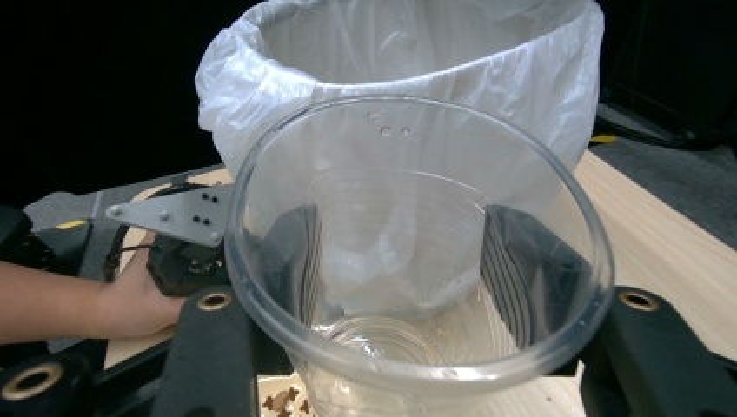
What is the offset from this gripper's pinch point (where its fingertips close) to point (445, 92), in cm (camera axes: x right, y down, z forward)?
(2.7, -6.0, 6.2)

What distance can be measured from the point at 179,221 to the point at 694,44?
1.685 metres

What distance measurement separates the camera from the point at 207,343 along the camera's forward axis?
0.060 m

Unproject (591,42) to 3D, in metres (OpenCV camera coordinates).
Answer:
(0.120, -0.089, 0.201)

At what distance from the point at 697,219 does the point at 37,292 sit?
1583 millimetres

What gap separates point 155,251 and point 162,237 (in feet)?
0.041

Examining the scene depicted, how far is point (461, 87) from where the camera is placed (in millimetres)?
175

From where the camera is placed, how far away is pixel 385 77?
35.9cm

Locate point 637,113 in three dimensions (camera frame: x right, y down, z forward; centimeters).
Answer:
(109.8, -38.5, 152.9)

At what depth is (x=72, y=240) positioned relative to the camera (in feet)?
4.484

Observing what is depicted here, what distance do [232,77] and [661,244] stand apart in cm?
42.8

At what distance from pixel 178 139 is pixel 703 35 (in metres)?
1.739

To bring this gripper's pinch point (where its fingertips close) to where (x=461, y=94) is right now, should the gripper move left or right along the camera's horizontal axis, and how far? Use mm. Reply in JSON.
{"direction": "right", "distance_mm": 35}

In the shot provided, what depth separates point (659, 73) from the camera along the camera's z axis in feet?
4.582

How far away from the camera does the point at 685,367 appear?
5.4cm

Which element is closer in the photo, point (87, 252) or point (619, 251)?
point (619, 251)

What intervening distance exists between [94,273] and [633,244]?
4.852ft

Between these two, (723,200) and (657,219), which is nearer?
(657,219)

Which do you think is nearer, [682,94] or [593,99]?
[593,99]

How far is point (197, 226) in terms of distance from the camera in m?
0.263

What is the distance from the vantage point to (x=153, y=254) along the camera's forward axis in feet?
0.982

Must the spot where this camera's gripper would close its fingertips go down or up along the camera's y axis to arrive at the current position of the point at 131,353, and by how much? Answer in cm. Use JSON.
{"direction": "down", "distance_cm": 12.7}

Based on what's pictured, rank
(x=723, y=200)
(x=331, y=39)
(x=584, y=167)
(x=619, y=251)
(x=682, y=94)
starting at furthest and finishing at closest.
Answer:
1. (x=682, y=94)
2. (x=723, y=200)
3. (x=584, y=167)
4. (x=619, y=251)
5. (x=331, y=39)

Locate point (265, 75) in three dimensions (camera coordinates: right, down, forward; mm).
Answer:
(-51, -66, 186)

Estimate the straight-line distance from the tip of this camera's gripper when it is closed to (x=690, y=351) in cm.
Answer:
7.0

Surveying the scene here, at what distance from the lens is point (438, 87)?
6.75 inches

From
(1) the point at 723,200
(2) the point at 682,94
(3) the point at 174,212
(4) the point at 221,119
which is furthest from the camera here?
(2) the point at 682,94
